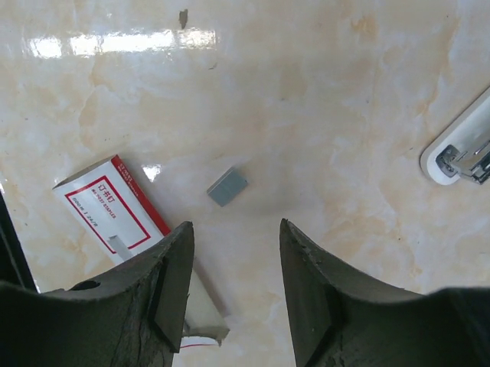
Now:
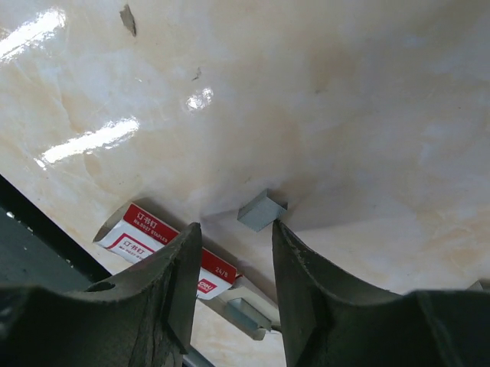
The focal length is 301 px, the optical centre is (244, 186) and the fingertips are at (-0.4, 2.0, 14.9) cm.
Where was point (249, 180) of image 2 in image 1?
[221, 156]
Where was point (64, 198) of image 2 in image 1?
[31, 145]
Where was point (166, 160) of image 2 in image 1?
[160, 126]
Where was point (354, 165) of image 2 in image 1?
[294, 157]
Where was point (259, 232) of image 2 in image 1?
[223, 207]
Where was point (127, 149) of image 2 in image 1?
[131, 108]
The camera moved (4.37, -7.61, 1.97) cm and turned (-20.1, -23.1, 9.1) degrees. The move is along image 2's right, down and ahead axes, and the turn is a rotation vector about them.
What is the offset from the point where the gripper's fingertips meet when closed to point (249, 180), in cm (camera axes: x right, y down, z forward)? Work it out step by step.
Match in image 1: (221, 156)
Lens distortion: small
Without the rotation = (221, 156) rotated by (20.1, 23.1, -9.1) degrees = (336, 29)
Parallax in y = 29 - 180 = -151 px
Pixels from centre = 29 - 186 = -157 px
Depth = (focal length · move down - pixels from centre · move ahead) / parallax = (301 · (-7.61) - (-157) · 1.97) / (-151) = (-2290.61 - (-309.29)) / (-151) = -1981.32 / (-151) = 13.1 cm
Right of the camera = (x - centre x) · depth / focal length = (249 - 244) · 13.1 / 301 = 0.2 cm
Down from the camera = (y - centre y) · depth / focal length = (180 - 186) · 13.1 / 301 = -0.3 cm
Offset = (right, down, depth) - fingertips = (0.2, -0.3, 13.1) - (-0.4, 2.0, 14.9) = (0.6, -2.3, -1.8) cm
Would the fingertips close on that exact spot? no
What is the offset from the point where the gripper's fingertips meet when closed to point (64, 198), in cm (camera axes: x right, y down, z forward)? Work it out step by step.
Match in image 1: (31, 145)
Lens distortion: small
Without the rotation = (31, 145) rotated by (20.1, 23.1, -9.1) degrees = (158, 69)
Parallax in y = 69 - 198 = -129 px
Pixels from centre = 69 - 186 = -117 px
Depth = (focal length · move down - pixels from centre · move ahead) / parallax = (301 · (-7.61) - (-117) · 1.97) / (-129) = (-2290.61 - (-230.49)) / (-129) = -2060.12 / (-129) = 16.0 cm
Right of the camera = (x - centre x) · depth / focal length = (64 - 244) · 16.0 / 301 = -9.6 cm
Down from the camera = (y - centre y) · depth / focal length = (198 - 186) · 16.0 / 301 = 0.6 cm
Offset = (right, down, depth) - fingertips = (-9.6, 0.6, 16.0) - (-0.4, 2.0, 14.9) = (-9.2, -1.4, 1.1) cm
Would the fingertips close on that exact spot? no
